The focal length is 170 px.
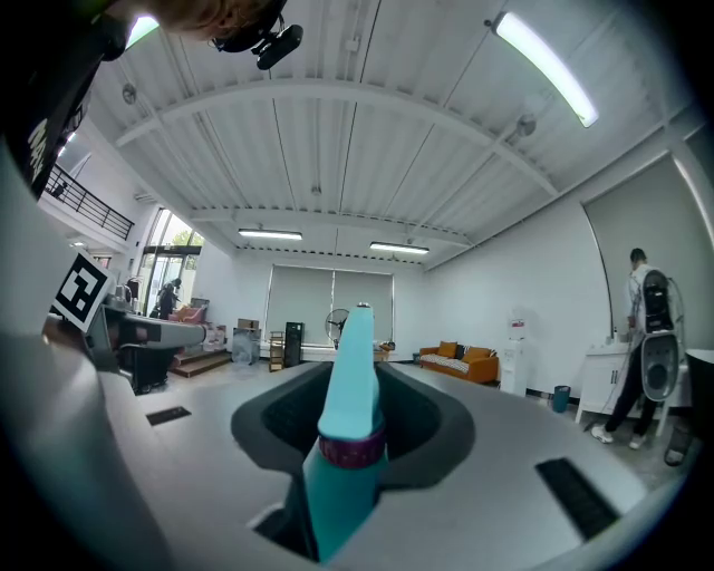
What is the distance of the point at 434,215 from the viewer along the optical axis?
100.16 inches

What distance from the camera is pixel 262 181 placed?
74.08 inches

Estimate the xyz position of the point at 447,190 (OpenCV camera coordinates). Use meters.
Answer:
(1.207, -1.234, 1.946)

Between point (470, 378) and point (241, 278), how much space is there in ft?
17.95

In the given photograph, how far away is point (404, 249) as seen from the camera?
2.98 m

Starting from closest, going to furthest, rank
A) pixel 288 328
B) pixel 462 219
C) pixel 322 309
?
pixel 462 219 < pixel 288 328 < pixel 322 309

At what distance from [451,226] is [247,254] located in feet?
16.27

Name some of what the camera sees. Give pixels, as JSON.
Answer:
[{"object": "teal handle", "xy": [346, 446]}]

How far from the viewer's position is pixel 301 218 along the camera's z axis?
255.9 centimetres

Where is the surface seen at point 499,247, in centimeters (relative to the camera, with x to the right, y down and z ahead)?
(251.3, -62.0, 245.5)

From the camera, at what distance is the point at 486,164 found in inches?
55.35

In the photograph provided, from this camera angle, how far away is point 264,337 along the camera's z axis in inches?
150.04

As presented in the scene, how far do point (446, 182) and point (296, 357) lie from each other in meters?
4.19

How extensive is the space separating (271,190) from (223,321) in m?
3.57

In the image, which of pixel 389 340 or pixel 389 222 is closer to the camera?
pixel 389 222

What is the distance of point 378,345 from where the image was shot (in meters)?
4.13

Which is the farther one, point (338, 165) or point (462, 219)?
point (462, 219)

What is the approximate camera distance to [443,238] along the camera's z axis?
9.494 feet
